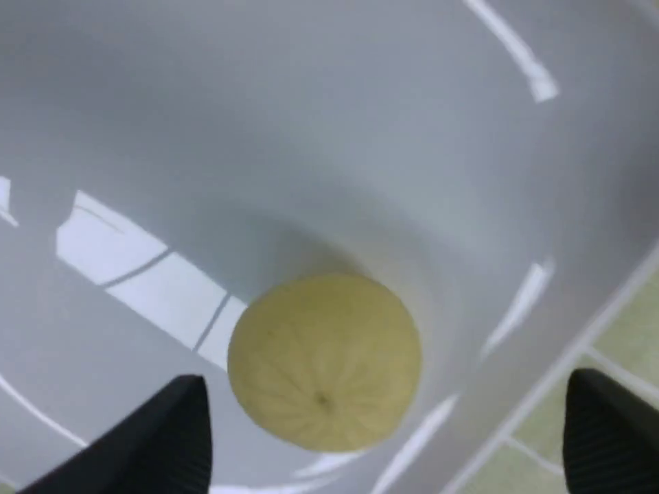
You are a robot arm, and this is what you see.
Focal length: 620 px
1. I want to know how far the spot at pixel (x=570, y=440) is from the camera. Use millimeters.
roughly 111 mm
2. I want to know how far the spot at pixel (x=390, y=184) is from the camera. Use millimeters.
roughly 207 mm
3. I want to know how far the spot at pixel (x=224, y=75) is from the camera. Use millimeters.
roughly 210 mm
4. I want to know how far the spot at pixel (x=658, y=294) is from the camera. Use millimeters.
roughly 201 mm
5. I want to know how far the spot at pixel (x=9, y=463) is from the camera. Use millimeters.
roughly 283 mm
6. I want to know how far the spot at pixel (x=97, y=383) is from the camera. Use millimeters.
roughly 267 mm
